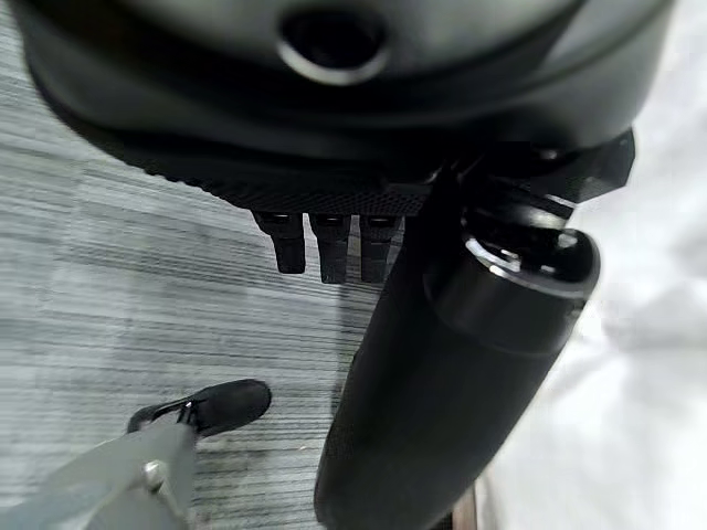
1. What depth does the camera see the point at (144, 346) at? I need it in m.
The point at (144, 346) is at a depth of 0.514m.
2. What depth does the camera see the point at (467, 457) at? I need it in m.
The point at (467, 457) is at a depth of 0.065m.
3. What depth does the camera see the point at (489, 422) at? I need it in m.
The point at (489, 422) is at a depth of 0.062m.
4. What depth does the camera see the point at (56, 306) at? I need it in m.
The point at (56, 306) is at a depth of 0.483m.
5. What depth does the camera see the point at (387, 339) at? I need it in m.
The point at (387, 339) is at a depth of 0.062m.
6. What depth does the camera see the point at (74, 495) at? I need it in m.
The point at (74, 495) is at a depth of 0.168m.
